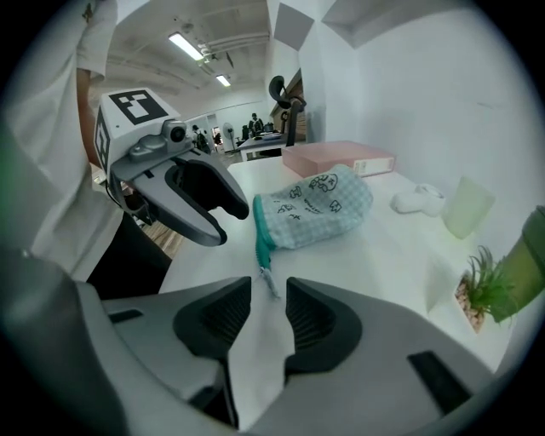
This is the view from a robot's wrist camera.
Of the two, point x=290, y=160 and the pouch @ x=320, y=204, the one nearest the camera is the pouch @ x=320, y=204.
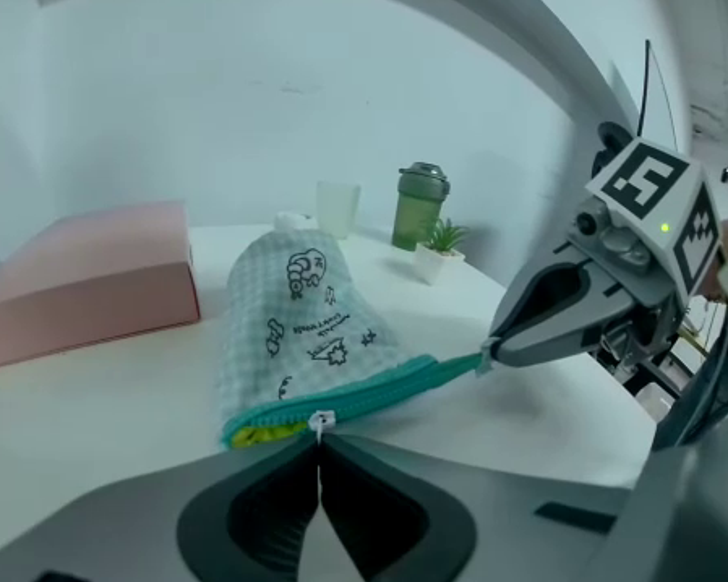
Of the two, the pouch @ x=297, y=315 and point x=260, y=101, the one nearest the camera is the pouch @ x=297, y=315.
